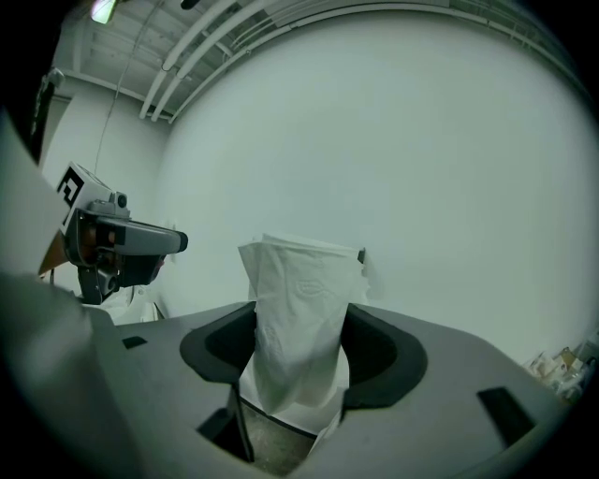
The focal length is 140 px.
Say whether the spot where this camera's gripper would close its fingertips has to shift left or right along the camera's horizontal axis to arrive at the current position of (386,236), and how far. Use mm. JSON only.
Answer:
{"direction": "right", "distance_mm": 221}

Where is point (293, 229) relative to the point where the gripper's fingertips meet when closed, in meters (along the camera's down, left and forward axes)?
(-0.076, 0.013, 0.323)

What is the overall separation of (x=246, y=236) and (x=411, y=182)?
545mm

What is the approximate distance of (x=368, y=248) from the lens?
0.34 m

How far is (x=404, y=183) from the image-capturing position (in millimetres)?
298

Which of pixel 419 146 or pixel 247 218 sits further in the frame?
pixel 247 218

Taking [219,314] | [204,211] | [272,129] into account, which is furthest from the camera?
[204,211]

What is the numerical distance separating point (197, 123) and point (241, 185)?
0.95 metres

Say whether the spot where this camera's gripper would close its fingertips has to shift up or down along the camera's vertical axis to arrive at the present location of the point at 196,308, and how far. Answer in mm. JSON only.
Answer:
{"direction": "down", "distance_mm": 394}

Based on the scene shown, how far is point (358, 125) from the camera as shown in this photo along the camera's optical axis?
13.43 inches

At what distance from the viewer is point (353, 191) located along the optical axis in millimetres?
355

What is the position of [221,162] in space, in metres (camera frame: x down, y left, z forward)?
(-0.370, 0.388, 0.599)

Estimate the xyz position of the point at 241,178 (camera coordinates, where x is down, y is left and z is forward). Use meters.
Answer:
(-0.241, 0.241, 0.530)

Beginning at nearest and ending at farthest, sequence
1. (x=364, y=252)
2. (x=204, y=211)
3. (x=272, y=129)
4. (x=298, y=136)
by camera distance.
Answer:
(x=364, y=252)
(x=298, y=136)
(x=272, y=129)
(x=204, y=211)

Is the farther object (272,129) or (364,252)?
(272,129)

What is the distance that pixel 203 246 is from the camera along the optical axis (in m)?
0.65

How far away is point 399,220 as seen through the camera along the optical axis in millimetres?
307

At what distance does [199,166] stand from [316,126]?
2.394 ft

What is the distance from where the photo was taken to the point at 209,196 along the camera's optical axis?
2.066 ft

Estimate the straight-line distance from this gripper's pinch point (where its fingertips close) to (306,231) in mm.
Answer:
314

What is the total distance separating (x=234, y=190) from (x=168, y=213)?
90.8 cm

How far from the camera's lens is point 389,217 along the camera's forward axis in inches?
12.47

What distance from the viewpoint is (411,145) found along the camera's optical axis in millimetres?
283

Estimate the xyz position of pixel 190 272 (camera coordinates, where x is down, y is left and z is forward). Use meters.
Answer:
(0.218, 0.669, 0.726)

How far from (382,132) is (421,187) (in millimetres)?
191

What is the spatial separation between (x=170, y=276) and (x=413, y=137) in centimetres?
164.6

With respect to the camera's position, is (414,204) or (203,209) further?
(203,209)
